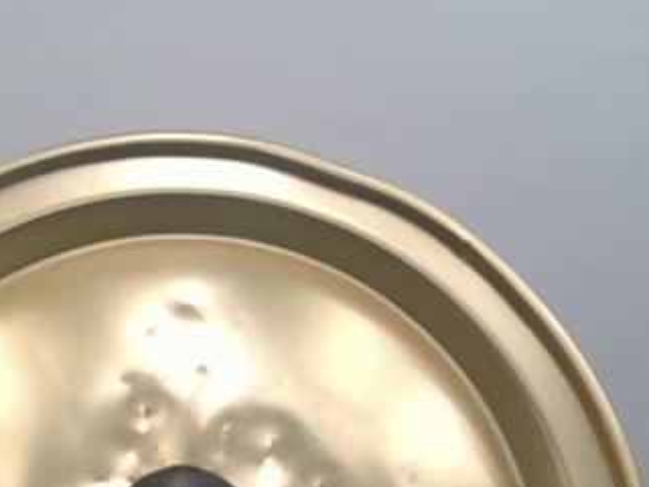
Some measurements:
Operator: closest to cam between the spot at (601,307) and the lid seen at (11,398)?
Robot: the lid seen at (11,398)
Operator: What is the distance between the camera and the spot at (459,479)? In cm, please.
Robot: approx. 14.7 cm
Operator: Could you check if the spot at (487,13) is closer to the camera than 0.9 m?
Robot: yes
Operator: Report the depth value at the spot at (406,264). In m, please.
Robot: approx. 0.156 m
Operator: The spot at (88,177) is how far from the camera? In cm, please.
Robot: approx. 15.2 cm
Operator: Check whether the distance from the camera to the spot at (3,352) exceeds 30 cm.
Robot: no
